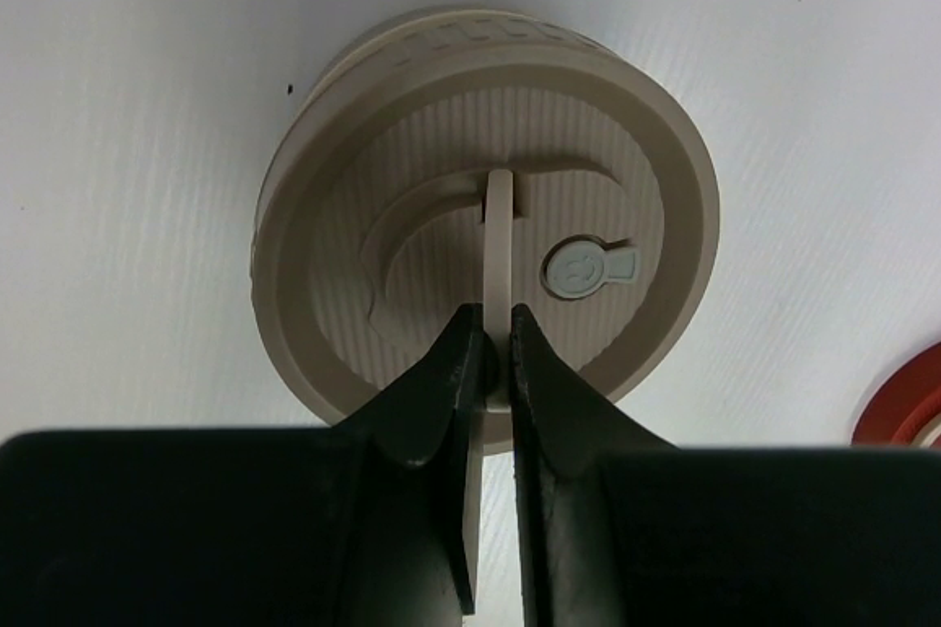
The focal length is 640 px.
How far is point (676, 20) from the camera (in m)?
0.21
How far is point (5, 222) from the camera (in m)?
0.20
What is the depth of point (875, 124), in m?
0.25
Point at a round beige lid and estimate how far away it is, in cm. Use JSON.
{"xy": [446, 98], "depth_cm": 13.5}
